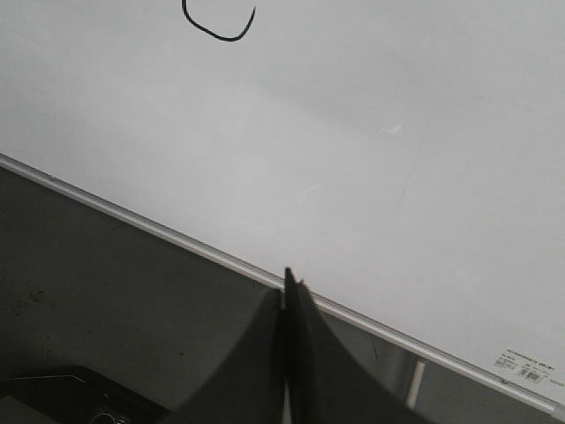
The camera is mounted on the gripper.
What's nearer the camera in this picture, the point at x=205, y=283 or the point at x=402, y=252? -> The point at x=402, y=252 is closer.
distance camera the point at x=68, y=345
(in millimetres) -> I'd say 1103 mm.
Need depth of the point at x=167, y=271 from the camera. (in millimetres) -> Somewhere near 1187 mm.
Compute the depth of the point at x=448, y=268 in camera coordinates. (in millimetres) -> About 400 mm.
